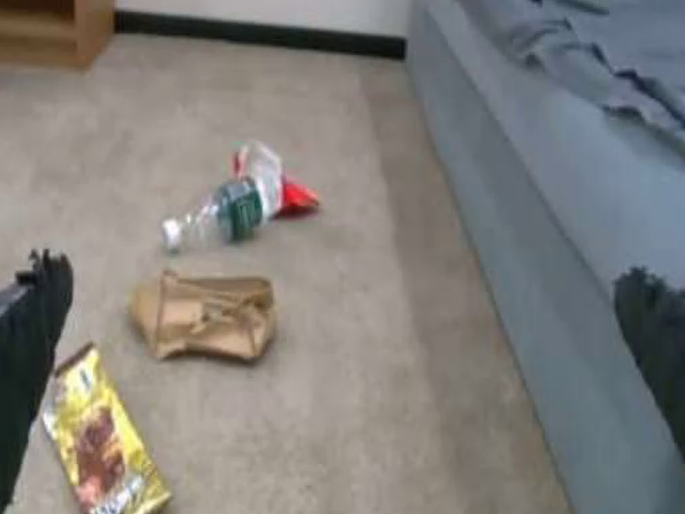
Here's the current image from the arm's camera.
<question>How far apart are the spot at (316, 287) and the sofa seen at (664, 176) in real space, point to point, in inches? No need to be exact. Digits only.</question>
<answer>20</answer>
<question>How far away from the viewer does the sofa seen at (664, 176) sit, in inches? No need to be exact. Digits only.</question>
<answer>20</answer>
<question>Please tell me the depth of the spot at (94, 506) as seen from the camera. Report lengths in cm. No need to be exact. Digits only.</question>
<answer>57</answer>
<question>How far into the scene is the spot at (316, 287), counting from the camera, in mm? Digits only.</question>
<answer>928</answer>
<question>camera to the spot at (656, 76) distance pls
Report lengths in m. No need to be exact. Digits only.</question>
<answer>0.62</answer>
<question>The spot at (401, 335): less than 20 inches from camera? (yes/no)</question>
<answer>No.</answer>
